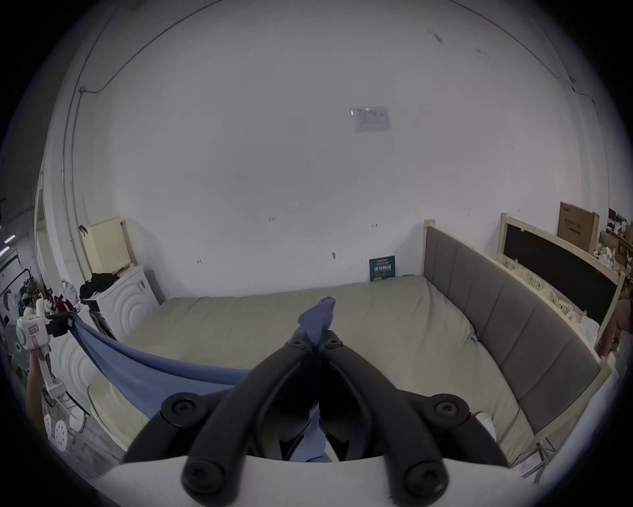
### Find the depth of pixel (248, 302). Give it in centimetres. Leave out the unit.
113.7

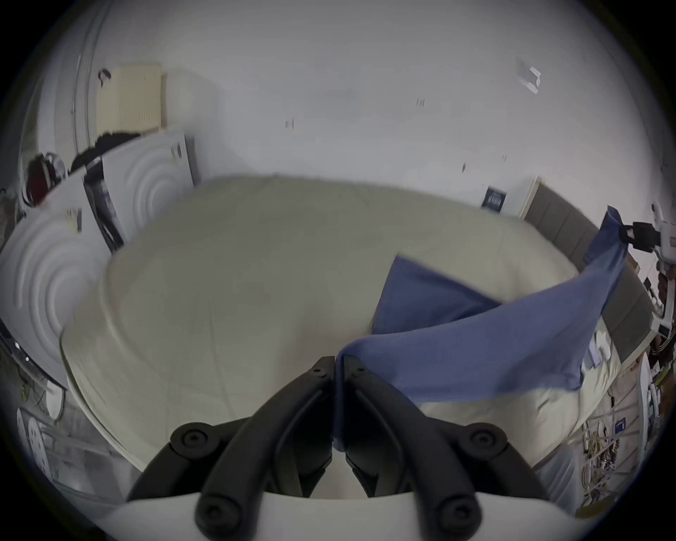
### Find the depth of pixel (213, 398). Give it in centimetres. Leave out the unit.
25.5

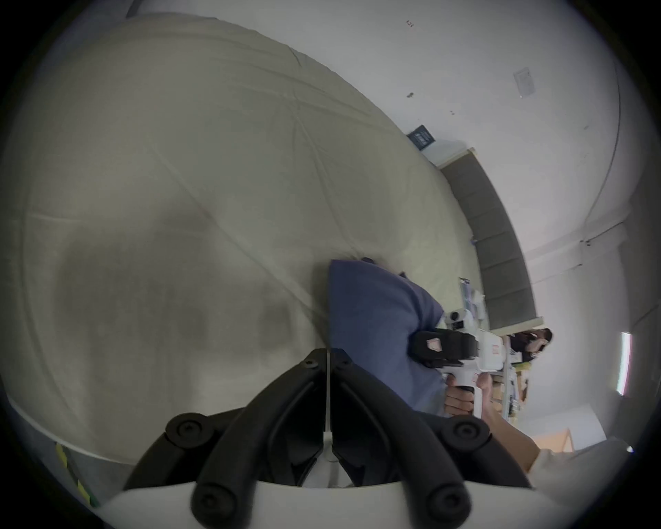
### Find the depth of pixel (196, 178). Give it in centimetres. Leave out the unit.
13.3

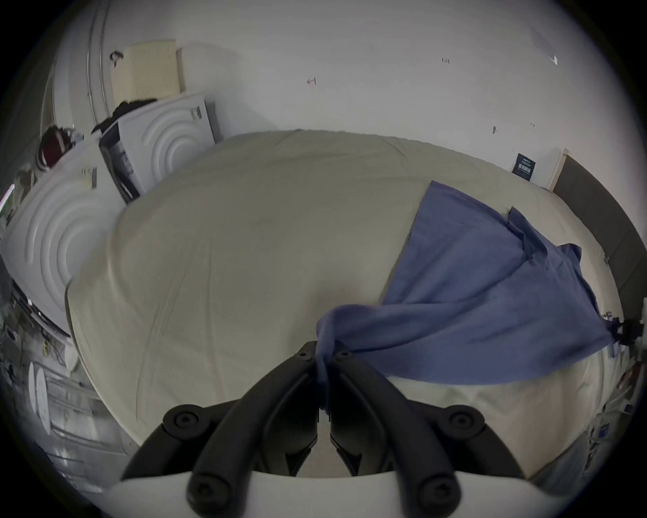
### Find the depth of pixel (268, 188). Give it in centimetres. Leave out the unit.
34.4

